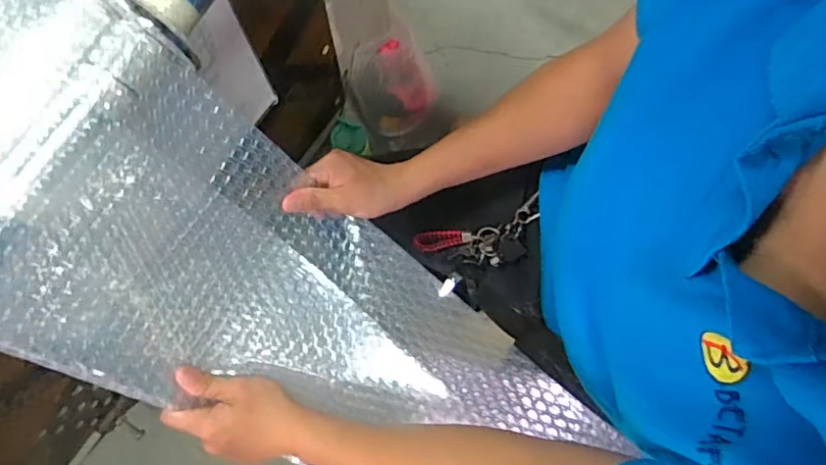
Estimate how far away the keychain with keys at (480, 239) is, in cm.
55.4
